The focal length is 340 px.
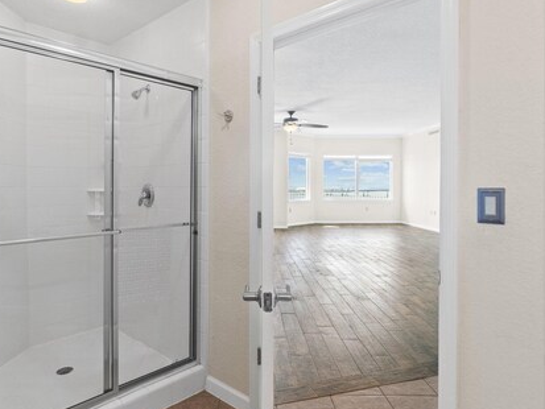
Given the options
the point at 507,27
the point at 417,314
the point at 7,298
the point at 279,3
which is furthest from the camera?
the point at 417,314

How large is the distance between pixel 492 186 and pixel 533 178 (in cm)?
11

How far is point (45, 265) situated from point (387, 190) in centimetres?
978

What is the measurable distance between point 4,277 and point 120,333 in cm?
81

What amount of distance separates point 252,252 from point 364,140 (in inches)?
359

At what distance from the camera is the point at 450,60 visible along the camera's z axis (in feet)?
3.97

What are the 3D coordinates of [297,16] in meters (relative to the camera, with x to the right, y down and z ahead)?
(0.12, -0.96, 1.67)

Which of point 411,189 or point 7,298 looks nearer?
point 7,298

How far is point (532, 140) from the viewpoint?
107 cm

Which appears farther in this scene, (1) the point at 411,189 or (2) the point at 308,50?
(1) the point at 411,189

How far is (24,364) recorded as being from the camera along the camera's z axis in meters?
2.19

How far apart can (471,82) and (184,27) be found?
1940 millimetres

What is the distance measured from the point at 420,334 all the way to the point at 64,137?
3174mm

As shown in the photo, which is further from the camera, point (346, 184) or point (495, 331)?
point (346, 184)

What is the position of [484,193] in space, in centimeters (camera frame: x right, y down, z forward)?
(71, -4, 117)

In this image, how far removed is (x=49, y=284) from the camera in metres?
2.38

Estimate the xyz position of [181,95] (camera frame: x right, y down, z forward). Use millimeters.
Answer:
(-621, -742, 2213)

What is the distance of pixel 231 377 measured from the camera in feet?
6.94

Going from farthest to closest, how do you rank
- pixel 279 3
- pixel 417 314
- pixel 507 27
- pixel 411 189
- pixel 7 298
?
pixel 411 189, pixel 417 314, pixel 7 298, pixel 279 3, pixel 507 27

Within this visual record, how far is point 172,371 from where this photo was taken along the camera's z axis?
2158 millimetres

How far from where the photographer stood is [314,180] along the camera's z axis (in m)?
10.2

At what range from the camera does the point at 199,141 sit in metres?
2.22

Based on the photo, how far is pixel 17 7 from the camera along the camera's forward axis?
229cm
